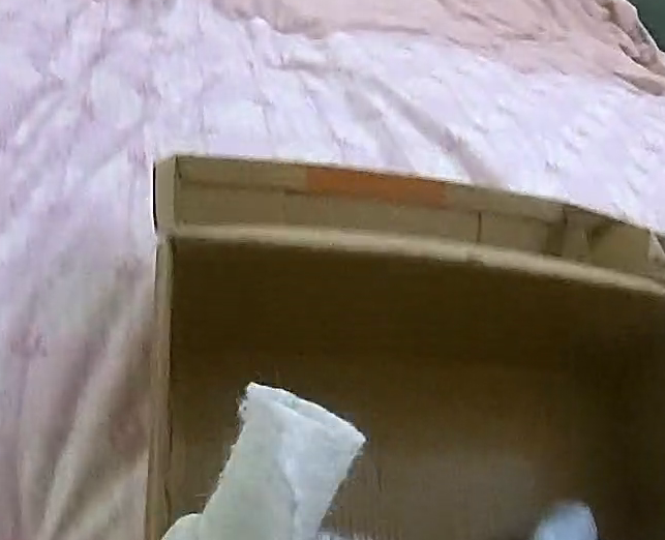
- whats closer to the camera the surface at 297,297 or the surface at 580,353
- The surface at 297,297
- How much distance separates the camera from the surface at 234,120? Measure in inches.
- Roughly 23.8 in
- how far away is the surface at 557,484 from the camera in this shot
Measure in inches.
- Roughly 13.3 in
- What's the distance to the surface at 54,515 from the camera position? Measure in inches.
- Roughly 11.0 in
